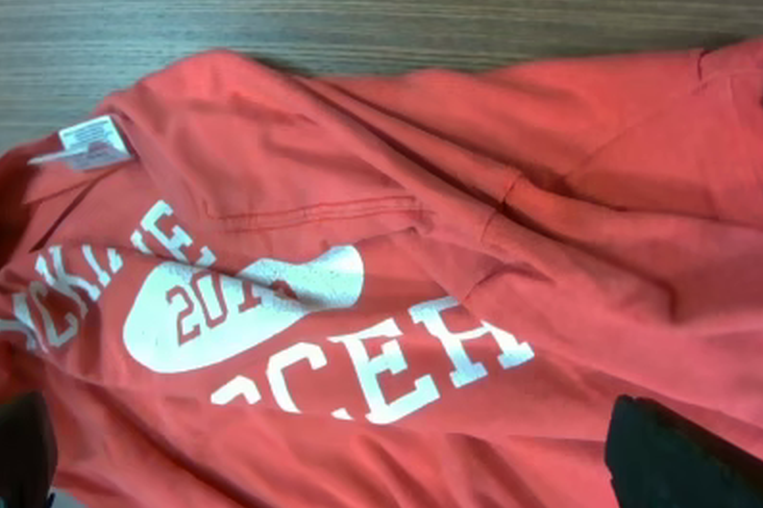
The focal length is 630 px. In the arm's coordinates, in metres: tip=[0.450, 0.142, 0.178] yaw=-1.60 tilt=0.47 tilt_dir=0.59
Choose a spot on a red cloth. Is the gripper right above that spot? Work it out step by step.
Red cloth: pixel (681, 231)
Going straight down, the gripper lands at: (464, 253)
Gap right in the picture ≈ 0.084 m
Gap up in the picture ≈ 0.013 m
Picture right, in the arm's axes = (cos(yaw), sin(yaw)) = (cos(-1.60), sin(-1.60)) = (-0.029, -1.000)
Picture up, in the arm's axes = (-sin(yaw), cos(yaw)) = (1.000, -0.029)
Move = gap right × picture right + gap up × picture up = 0.084 × (-0.029, -1.000) + 0.013 × (1.000, -0.029) = (0.011, -0.084) m
New position = tip + move = (0.450, 0.142) + (0.011, -0.084) = (0.461, 0.058) m
Distance to move = √(0.011² + (-0.084)²) = 0.085 m
Lined up (within 0.02 m)? 0.085 ≥ 0.02, so no
